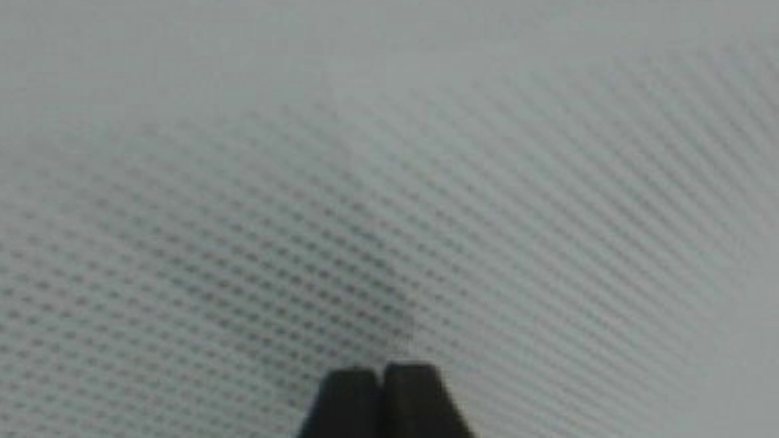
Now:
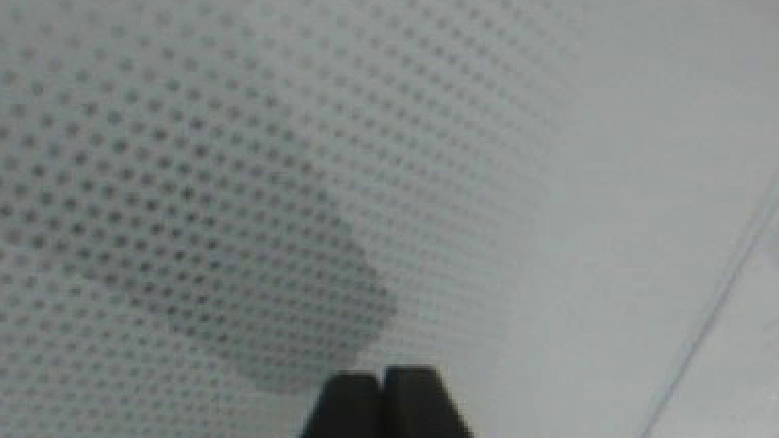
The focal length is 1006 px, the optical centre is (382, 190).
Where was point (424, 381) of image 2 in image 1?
on the gripper
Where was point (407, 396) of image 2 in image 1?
on the gripper
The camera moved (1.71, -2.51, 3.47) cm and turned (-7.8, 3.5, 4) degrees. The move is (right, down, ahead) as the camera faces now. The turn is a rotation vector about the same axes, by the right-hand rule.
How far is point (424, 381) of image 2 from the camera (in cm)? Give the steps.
Same point in image 1: it moves with the camera, so can't triangulate
Estimated depth ≈ 11.1 cm
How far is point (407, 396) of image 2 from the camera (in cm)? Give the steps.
Same point in image 1: it moves with the camera, so can't triangulate
Estimated depth ≈ 10.7 cm
